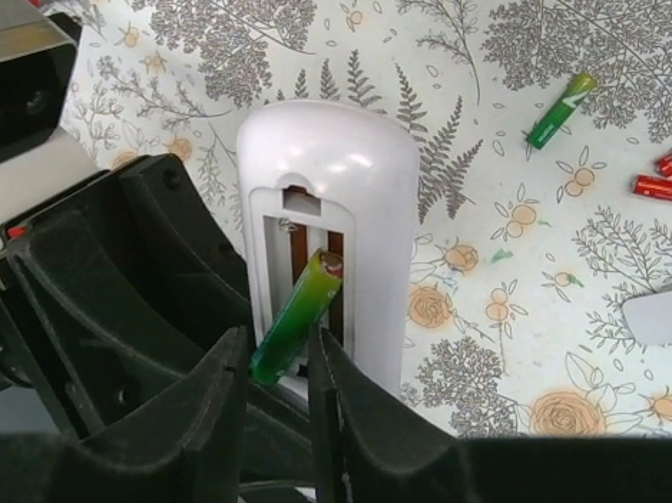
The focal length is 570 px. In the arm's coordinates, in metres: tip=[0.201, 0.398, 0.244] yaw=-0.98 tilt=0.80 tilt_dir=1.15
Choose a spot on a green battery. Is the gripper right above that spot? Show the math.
Green battery: at (583, 83)
Going straight down, the gripper lands at: (459, 232)
Gap right in the picture ≈ 0.061 m
Gap up in the picture ≈ 0.083 m
Picture right, in the arm's axes = (cos(yaw), sin(yaw)) = (cos(-0.98), sin(-0.98)) = (0.557, -0.830)
Picture up, in the arm's axes = (-sin(yaw), cos(yaw)) = (0.830, 0.557)
Move = gap right · picture right + gap up · picture up = 0.061 · (0.557, -0.830) + 0.083 · (0.830, 0.557) = (0.103, -0.004) m
Goal = tip + move = (0.201, 0.398) + (0.103, -0.004) = (0.304, 0.394) m
Distance to move = √(0.103² + (-0.004)²) = 0.103 m
Lined up (within 0.02 m)? 0.103 ≥ 0.02, so no
